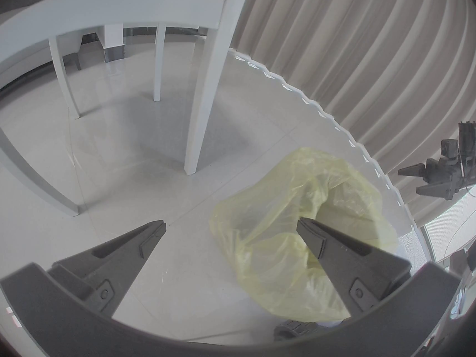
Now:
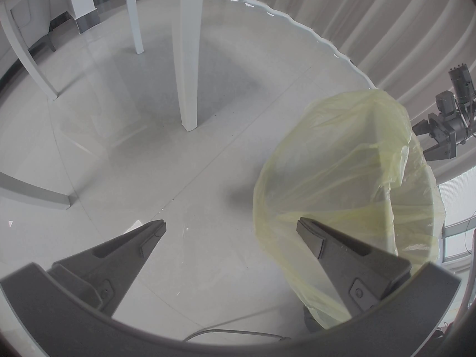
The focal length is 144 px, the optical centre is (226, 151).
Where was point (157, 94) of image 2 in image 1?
[166, 140]
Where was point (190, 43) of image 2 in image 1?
[202, 120]
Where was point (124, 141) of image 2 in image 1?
[135, 173]
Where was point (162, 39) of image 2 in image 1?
[175, 91]
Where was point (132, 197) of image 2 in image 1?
[135, 219]
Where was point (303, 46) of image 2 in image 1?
[291, 108]
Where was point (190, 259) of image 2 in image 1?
[175, 277]
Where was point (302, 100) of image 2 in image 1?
[282, 157]
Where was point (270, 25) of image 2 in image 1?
[265, 88]
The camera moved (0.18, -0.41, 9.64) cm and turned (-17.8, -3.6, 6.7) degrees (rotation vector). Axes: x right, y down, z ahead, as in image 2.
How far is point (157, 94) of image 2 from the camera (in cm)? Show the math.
Same point in image 1: (166, 140)
Lens distortion: too large to triangulate
Estimated depth ≈ 34.3 cm
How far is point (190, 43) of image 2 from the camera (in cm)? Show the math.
Same point in image 1: (202, 120)
Lens distortion: too large to triangulate
Estimated depth ≈ 14.5 cm
